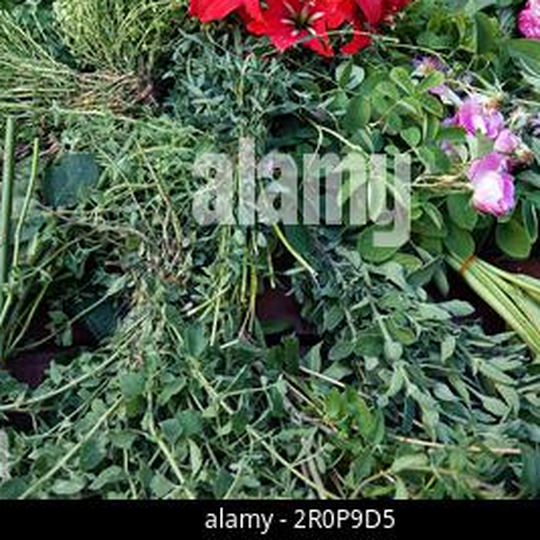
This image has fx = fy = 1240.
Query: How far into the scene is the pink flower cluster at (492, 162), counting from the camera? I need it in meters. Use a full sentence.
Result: Along the camera's viewing axis, the pink flower cluster at (492, 162) is 1.140 m out.
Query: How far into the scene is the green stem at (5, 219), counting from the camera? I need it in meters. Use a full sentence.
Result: Along the camera's viewing axis, the green stem at (5, 219) is 1.080 m out.
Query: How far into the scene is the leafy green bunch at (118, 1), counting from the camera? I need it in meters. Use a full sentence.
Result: Along the camera's viewing axis, the leafy green bunch at (118, 1) is 1.205 m out.
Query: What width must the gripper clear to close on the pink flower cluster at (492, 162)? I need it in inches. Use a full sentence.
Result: A gripper closing on the pink flower cluster at (492, 162) needs an opening of about 2.1 in.
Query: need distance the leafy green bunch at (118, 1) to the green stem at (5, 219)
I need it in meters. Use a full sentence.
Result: In the real scene, the leafy green bunch at (118, 1) and the green stem at (5, 219) are separated by 0.260 m, point to point.
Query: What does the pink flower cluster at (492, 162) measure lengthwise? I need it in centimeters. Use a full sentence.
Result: The overall length of the pink flower cluster at (492, 162) works out to 11.2 cm.
